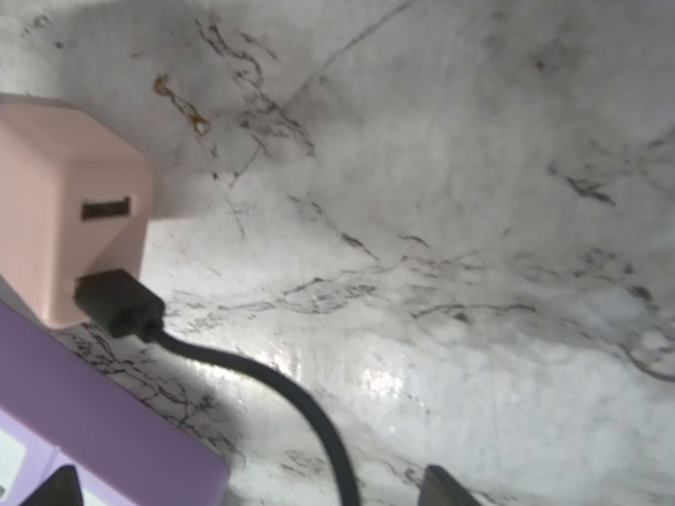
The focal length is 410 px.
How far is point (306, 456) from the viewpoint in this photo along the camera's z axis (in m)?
0.142

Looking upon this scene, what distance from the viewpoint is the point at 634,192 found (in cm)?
11.2

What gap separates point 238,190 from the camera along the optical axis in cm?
11.3

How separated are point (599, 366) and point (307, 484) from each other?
9.6 centimetres

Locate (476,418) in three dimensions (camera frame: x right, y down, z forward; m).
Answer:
(0.040, 0.047, 0.133)

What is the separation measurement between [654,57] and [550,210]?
0.034 meters

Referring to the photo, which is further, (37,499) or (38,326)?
(38,326)

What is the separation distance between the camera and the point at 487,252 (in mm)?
117

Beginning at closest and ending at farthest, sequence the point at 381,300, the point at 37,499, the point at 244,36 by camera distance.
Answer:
the point at 37,499, the point at 244,36, the point at 381,300

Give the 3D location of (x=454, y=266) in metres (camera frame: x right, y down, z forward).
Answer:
(0.030, 0.004, 0.118)

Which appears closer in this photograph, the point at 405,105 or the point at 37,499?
the point at 37,499

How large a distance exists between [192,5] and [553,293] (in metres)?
0.116

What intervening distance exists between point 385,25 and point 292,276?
64mm

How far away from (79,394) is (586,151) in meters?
0.160

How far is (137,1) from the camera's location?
9.8 cm

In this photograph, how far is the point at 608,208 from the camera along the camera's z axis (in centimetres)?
11.3

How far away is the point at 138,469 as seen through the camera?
120 millimetres

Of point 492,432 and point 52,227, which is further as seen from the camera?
point 492,432

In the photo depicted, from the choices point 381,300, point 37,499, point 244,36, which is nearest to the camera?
point 37,499

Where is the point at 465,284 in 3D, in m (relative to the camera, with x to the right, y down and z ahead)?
(0.033, 0.008, 0.120)

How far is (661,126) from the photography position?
0.352 ft

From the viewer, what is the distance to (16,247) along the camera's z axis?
0.282 feet

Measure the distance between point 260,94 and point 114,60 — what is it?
42mm
